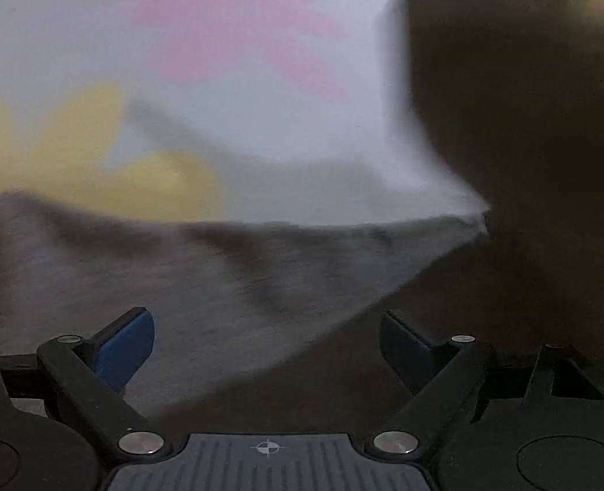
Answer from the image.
1. Do you have the flowered bed sheet in sight?
yes
